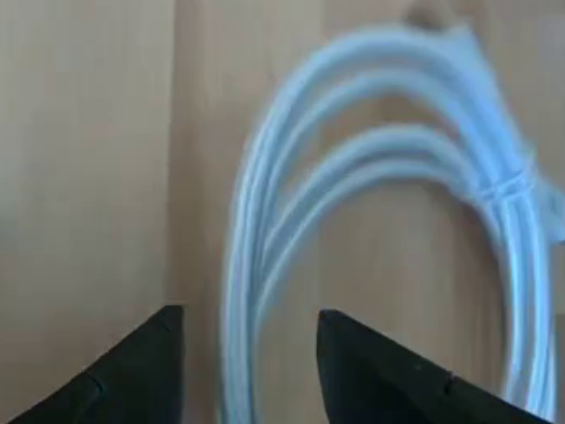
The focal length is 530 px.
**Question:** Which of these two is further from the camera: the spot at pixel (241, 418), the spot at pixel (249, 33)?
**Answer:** The spot at pixel (249, 33)

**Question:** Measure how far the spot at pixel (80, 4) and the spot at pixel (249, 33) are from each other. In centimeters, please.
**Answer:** 5 centimeters

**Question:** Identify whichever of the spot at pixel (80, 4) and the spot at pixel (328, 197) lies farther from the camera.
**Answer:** The spot at pixel (328, 197)

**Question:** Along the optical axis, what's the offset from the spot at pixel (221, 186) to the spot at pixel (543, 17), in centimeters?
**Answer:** 10 centimeters

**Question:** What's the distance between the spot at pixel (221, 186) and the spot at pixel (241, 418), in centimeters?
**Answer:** 6 centimeters

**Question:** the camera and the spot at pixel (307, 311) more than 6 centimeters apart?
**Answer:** Yes

